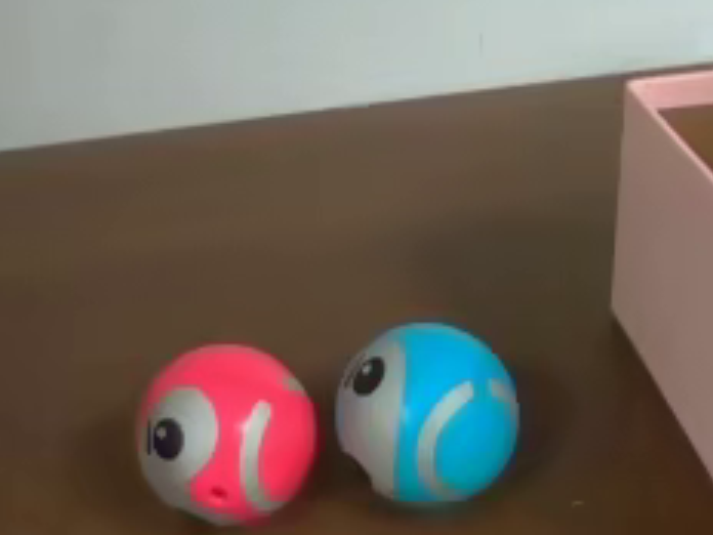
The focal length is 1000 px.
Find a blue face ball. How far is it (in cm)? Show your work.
Position in the image: (425, 401)
Opposite edges: (336, 413), (517, 413)
Size in pixels = 517 − 336 = 181 px
Real size ≈ 5.7 cm
Depth = focal length × real size / size in pixels = 1000 × 5.7 / 181 = 31.5 cm
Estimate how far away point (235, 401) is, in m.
0.306
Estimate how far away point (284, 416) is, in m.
0.310
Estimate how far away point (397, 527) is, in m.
0.330
